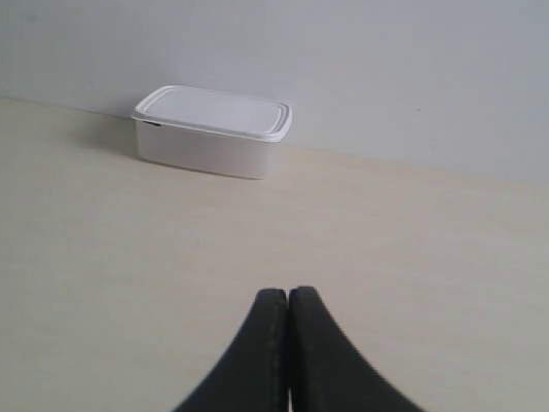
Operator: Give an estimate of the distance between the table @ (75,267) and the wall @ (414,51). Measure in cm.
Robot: 46.5 centimetres.
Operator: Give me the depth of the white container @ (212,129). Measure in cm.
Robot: 59.2 centimetres.
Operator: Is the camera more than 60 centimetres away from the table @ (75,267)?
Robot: No.
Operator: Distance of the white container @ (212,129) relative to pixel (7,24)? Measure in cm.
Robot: 36.3 centimetres.
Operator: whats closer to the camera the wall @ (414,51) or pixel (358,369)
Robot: Pixel (358,369).
